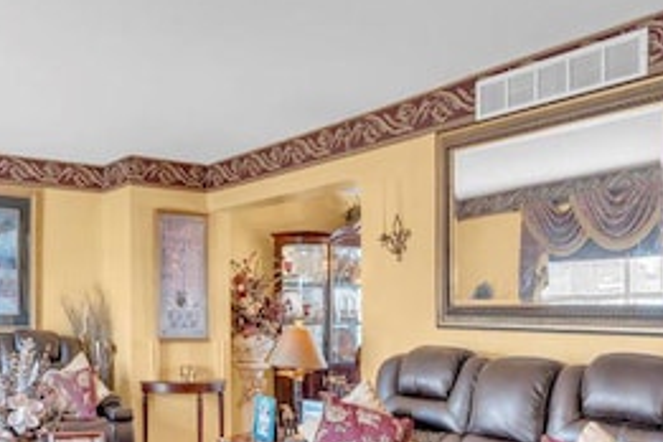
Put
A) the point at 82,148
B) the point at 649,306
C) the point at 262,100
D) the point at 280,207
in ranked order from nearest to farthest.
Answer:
the point at 649,306
the point at 262,100
the point at 82,148
the point at 280,207

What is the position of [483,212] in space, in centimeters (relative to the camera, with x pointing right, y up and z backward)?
(74, 3, -418)

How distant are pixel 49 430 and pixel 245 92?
2148 mm

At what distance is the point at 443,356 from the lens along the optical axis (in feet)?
12.9

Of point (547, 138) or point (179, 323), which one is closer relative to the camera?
point (547, 138)

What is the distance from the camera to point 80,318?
5898 millimetres

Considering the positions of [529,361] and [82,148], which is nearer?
[529,361]

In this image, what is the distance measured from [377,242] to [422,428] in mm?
1319

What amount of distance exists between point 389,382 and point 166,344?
100 inches

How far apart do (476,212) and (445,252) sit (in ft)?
0.93

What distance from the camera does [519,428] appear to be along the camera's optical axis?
11.2ft

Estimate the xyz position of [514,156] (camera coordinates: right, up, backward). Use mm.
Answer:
(860, 298, -4078)

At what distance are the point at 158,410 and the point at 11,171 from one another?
2.24 metres

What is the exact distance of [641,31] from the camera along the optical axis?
3609mm

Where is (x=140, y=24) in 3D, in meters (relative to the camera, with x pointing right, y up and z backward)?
(-0.83, 0.83, -3.27)

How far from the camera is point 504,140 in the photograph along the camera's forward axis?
4.11 metres

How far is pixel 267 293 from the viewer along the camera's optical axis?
22.9 feet

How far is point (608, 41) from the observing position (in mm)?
3703

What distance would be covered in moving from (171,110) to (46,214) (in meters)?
1.96

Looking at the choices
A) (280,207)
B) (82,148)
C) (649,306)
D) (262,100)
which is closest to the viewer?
(649,306)

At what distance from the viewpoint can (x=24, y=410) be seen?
3079mm

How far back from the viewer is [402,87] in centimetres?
441

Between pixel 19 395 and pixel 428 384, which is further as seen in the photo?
pixel 428 384
